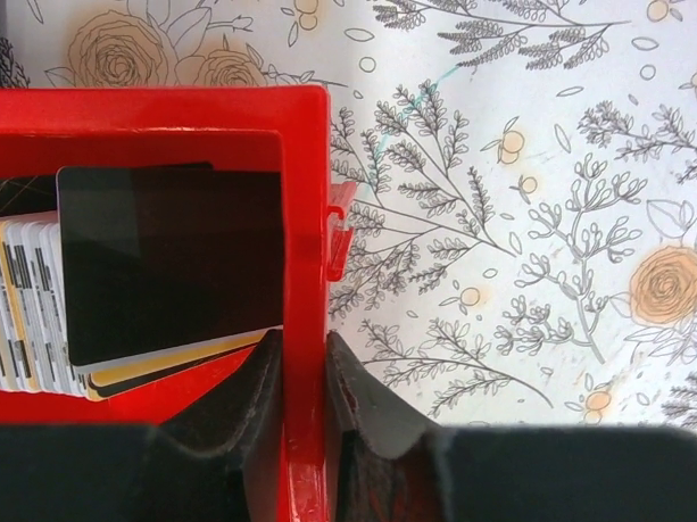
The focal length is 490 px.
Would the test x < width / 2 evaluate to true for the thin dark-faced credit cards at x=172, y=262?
Yes.
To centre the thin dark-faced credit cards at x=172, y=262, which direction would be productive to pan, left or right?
Left.
